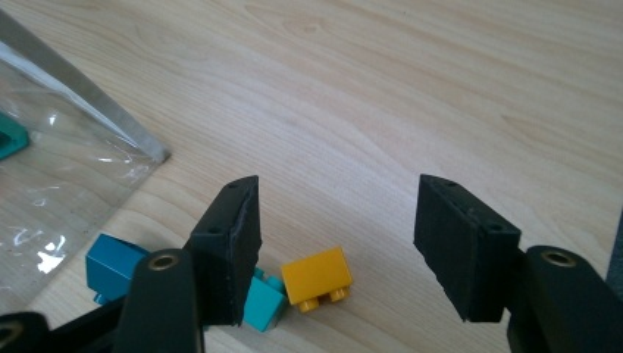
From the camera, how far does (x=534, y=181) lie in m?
0.20

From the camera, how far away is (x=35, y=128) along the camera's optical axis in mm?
228

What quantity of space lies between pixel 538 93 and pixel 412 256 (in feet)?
0.49

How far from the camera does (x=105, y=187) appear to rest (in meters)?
0.21

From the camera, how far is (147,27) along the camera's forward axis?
26.2 centimetres

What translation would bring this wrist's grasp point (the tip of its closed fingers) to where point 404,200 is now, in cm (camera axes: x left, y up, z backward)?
(-4.9, -0.6, -8.3)

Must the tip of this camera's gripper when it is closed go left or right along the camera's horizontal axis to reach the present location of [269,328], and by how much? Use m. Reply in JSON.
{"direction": "left", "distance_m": 0.029}

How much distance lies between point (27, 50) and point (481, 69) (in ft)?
0.85

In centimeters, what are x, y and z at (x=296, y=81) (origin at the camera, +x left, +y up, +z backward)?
(1.0, 7.0, -23.3)

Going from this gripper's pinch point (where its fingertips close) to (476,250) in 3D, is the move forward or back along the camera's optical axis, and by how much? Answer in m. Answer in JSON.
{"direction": "back", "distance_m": 0.041}

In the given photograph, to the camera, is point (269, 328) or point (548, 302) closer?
point (548, 302)

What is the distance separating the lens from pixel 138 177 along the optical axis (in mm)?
210

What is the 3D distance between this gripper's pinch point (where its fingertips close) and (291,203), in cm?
8.9

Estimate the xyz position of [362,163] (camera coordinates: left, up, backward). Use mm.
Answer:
(-34, 9, -206)

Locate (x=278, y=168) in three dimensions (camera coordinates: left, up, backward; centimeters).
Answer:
(2.1, 0.6, -20.8)

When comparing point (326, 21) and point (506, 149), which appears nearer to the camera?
point (506, 149)

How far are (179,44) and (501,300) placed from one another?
0.881ft

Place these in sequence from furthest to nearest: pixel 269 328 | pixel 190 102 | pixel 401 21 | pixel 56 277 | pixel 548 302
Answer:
pixel 401 21 > pixel 190 102 > pixel 56 277 > pixel 269 328 > pixel 548 302

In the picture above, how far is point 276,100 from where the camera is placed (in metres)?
0.23

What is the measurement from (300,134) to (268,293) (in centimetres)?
10.8

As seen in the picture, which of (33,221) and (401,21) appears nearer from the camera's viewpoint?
(33,221)

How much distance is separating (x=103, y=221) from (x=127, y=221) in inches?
0.60

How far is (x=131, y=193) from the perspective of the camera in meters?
0.21

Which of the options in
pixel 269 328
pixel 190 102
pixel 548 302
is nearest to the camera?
pixel 548 302

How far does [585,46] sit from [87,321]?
0.33 meters

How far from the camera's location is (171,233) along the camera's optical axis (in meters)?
0.20

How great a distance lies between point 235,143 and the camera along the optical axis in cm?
21.6
